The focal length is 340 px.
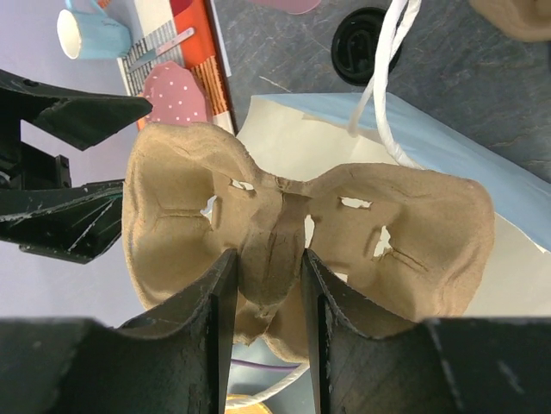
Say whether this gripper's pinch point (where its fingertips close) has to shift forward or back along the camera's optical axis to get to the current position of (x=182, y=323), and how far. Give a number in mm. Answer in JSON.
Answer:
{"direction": "back", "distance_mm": 79}

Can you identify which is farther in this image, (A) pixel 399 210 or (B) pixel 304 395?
(B) pixel 304 395

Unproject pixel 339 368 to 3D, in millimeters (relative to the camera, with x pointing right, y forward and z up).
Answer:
(13, 67, -32)

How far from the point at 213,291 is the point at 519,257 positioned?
408 mm

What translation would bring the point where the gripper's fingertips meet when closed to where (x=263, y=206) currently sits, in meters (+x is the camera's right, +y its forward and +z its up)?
(-0.003, -0.006, 0.021)

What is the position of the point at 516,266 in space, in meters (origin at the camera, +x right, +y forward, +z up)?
(0.277, 0.379, -0.067)

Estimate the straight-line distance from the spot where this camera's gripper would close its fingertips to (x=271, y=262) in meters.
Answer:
0.008

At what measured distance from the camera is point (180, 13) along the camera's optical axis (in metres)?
0.584

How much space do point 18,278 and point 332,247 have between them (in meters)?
0.677

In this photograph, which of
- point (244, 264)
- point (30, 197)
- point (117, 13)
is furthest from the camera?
point (117, 13)

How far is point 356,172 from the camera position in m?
0.144

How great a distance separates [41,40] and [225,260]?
0.793 m

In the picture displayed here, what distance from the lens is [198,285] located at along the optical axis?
9.9 centimetres

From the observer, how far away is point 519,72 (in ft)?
1.104

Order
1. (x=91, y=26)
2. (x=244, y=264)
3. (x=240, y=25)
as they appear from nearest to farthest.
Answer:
(x=244, y=264)
(x=240, y=25)
(x=91, y=26)

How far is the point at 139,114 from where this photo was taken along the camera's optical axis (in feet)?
0.905

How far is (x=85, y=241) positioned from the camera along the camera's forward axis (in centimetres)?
23.3

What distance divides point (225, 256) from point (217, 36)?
52.7 cm

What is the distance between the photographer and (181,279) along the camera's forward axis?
0.196m

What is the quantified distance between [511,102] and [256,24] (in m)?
0.356

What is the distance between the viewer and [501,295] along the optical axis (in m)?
0.394

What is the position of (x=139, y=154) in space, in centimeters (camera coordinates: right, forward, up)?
(-7.1, 17.8, 2.8)

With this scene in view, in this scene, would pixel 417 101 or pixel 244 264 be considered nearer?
pixel 244 264

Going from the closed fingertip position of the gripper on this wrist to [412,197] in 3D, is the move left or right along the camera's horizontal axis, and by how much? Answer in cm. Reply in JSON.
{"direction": "right", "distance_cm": 6.7}

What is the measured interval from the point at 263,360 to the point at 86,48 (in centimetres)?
71.3

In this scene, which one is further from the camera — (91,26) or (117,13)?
(117,13)

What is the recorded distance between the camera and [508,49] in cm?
33.7
